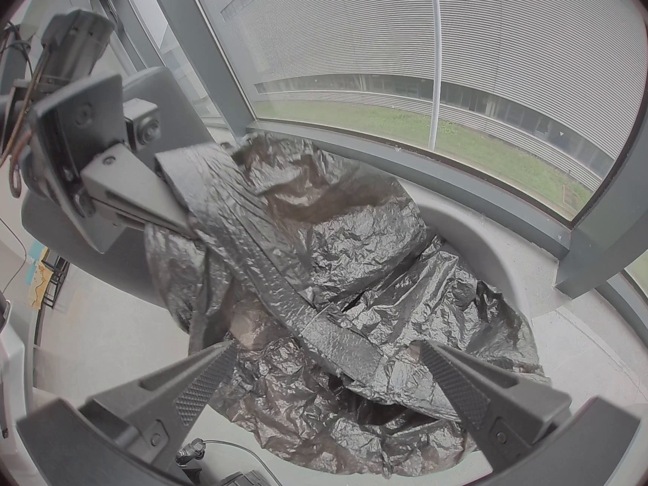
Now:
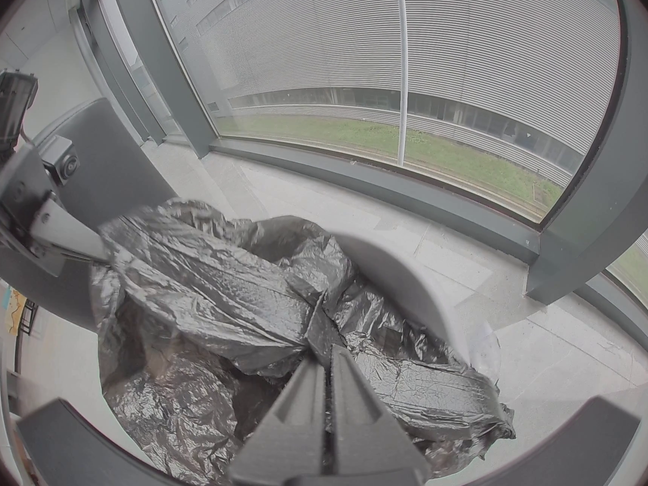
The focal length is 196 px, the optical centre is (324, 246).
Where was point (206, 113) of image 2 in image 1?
[243, 95]
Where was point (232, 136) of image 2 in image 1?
[269, 119]
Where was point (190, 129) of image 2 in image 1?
[229, 110]
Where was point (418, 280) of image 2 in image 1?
[489, 248]
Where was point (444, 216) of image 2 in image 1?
[487, 206]
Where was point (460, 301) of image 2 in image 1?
hidden
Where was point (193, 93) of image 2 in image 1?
[232, 74]
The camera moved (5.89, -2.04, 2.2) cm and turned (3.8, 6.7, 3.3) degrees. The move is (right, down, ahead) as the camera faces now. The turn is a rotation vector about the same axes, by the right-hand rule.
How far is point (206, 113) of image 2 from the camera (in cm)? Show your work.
Same point in image 1: (243, 95)
Lens distortion: too large to triangulate
Depth ~ 80.7 cm
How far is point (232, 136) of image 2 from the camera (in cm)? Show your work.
Same point in image 1: (269, 119)
Lens distortion: too large to triangulate
Depth ~ 85.3 cm
